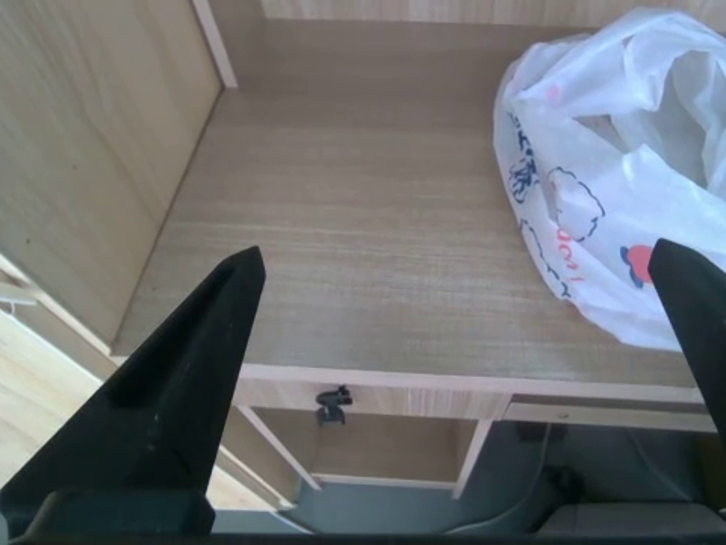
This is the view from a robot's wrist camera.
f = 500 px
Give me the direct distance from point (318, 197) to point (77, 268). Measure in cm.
19.7 cm
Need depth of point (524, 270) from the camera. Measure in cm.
40.2 cm
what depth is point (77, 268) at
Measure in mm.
353 mm
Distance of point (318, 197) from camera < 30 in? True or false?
true
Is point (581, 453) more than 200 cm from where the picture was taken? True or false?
false
